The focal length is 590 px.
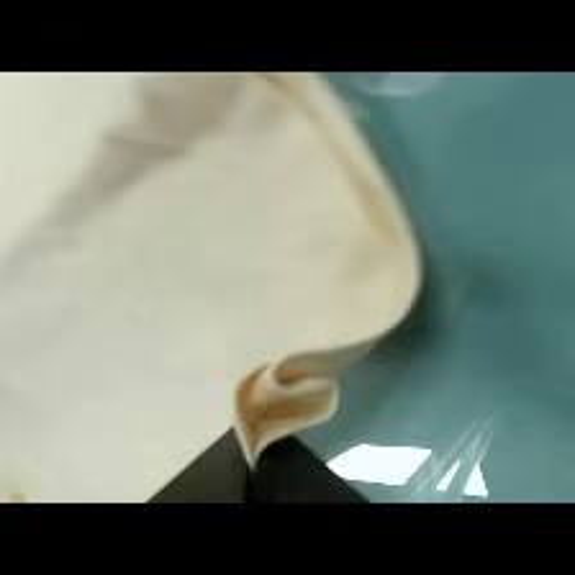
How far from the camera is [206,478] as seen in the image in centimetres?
14.1

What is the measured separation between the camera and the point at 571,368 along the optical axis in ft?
0.470

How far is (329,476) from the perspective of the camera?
0.476 feet
